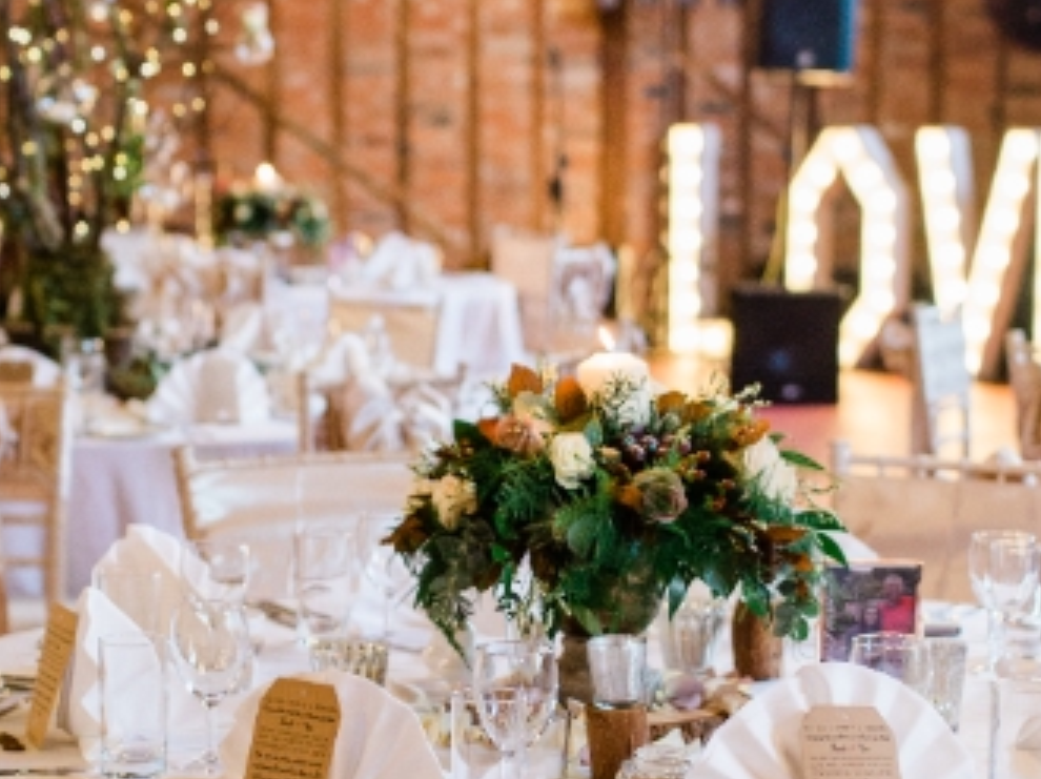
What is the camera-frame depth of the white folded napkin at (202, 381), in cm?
588.3
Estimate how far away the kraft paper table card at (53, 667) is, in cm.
278.7
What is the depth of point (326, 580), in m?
3.109
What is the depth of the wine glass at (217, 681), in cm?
275.8
